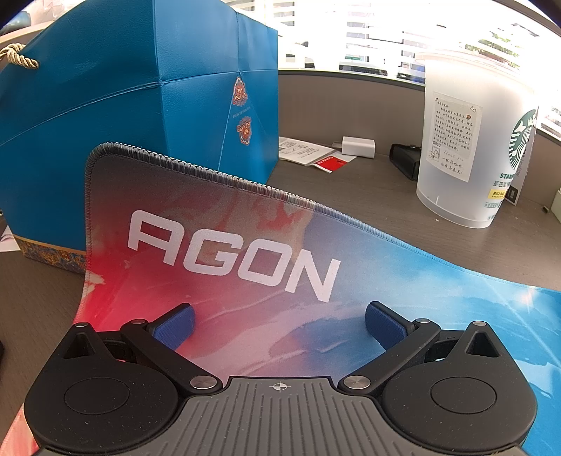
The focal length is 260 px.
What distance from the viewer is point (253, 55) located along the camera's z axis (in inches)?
8.07

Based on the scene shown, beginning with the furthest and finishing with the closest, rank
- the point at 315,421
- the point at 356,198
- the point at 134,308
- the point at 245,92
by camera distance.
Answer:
1. the point at 356,198
2. the point at 245,92
3. the point at 134,308
4. the point at 315,421

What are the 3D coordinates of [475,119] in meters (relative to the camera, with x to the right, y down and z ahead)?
(0.176, -0.111, 0.169)

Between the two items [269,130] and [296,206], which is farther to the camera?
[269,130]

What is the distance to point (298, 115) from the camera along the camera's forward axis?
1.379 ft

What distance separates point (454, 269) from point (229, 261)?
171 mm

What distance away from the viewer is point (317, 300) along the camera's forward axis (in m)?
0.16

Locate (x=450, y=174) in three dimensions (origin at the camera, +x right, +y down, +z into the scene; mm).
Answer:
(173, -70, 220)

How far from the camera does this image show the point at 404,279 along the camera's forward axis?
16.6 centimetres

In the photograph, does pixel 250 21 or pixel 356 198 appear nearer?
pixel 250 21

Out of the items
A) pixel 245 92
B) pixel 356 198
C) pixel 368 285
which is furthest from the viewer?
pixel 356 198

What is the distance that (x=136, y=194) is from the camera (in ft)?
0.35

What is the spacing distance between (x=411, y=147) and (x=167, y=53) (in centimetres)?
38.1

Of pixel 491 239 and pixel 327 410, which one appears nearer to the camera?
pixel 327 410

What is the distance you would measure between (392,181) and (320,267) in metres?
0.22

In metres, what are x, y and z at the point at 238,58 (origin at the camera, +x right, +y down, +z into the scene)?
(-0.035, -0.152, 0.175)

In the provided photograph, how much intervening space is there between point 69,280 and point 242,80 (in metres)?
0.24

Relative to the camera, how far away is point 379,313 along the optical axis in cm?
12.5

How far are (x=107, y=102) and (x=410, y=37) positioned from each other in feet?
4.03

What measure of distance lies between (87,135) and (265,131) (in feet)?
0.71

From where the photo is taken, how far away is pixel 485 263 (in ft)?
0.62

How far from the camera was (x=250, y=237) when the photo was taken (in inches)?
5.58

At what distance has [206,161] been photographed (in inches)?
5.98
